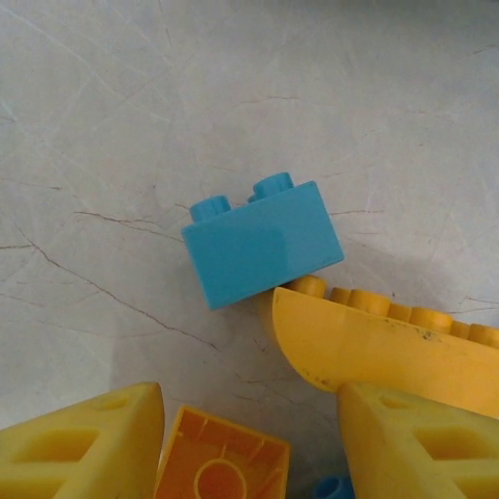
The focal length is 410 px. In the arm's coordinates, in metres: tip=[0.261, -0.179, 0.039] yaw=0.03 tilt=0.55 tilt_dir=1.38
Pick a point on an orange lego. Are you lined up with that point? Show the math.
Orange lego: at (225, 473)
Going straight down, the gripper lands at: (241, 380)
Gap right in the picture ~ -0.005 m
Gap up in the picture ~ -0.024 m
Picture right, in the arm's axes = (cos(yaw), sin(yaw)) = (cos(0.03), sin(0.03)) = (1.000, 0.030)
Picture up, in the arm's axes = (-sin(yaw), cos(yaw)) = (-0.030, 1.000)
Move = gap right * picture right + gap up * picture up = -0.005 * (1.000, 0.030) + (-0.024) * (-0.030, 1.000) = (-0.004, -0.024) m
New position = tip + move = (0.261, -0.179) + (-0.004, -0.024) = (0.257, -0.203) m
Distance to move = sqrt((-0.004)**2 + (-0.024)**2) = 0.024 m
Lined up (within 0.02 m)? 0.024 >= 0.02, so no
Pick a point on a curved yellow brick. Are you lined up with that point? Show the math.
Curved yellow brick: at (401, 348)
Going straight down, the gripper lands at: (241, 380)
Gap right in the picture ~ 0.032 m
Gap up in the picture ~ 0.012 m
Picture right, in the arm's axes = (cos(yaw), sin(yaw)) = (cos(0.03), sin(0.03)) = (1.000, 0.030)
Picture up, in the arm's axes = (-sin(yaw), cos(yaw)) = (-0.030, 1.000)
Move = gap right * picture right + gap up * picture up = 0.032 * (1.000, 0.030) + 0.012 * (-0.030, 1.000) = (0.032, 0.013) m
New position = tip + move = (0.261, -0.179) + (0.032, 0.013) = (0.293, -0.166) m
Distance to move = sqrt(0.032**2 + 0.013**2) = 0.035 m
Lined up (within 0.02 m)? 0.035 >= 0.02, so no
